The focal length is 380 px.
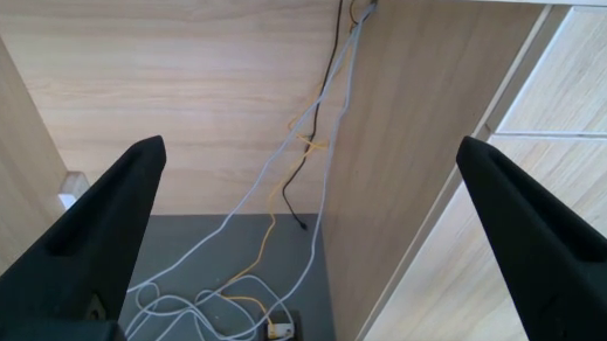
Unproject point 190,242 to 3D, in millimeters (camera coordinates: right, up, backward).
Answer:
(-353, -226, -1214)

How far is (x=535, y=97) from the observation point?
342 mm

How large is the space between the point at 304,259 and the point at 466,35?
35.40 inches

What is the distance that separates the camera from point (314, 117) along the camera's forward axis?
101.2 cm

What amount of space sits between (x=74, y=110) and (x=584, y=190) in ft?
3.38

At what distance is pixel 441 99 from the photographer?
47.9 cm

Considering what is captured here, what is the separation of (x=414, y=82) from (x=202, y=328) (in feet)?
2.84

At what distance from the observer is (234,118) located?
100.6 cm

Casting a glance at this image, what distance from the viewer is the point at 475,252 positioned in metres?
0.55

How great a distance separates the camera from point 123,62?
0.87 meters

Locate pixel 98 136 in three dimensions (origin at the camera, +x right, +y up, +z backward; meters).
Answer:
(-0.542, 0.091, -1.016)

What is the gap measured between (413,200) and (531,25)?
0.957ft

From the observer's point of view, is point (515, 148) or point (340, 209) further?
point (340, 209)

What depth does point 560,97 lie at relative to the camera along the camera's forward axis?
34.4cm

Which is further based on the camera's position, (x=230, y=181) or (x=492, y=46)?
(x=230, y=181)

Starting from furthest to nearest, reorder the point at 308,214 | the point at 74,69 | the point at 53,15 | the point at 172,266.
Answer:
the point at 308,214 > the point at 172,266 > the point at 74,69 > the point at 53,15

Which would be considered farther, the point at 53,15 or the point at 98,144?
the point at 98,144

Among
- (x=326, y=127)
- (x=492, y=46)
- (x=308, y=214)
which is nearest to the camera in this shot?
(x=492, y=46)

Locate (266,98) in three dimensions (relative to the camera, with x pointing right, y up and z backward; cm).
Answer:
(-9.2, 17.8, -96.9)

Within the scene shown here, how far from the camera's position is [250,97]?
96.4 cm

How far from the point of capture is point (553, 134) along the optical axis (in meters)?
0.38

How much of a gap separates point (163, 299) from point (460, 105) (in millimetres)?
980

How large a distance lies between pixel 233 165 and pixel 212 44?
1.244 ft
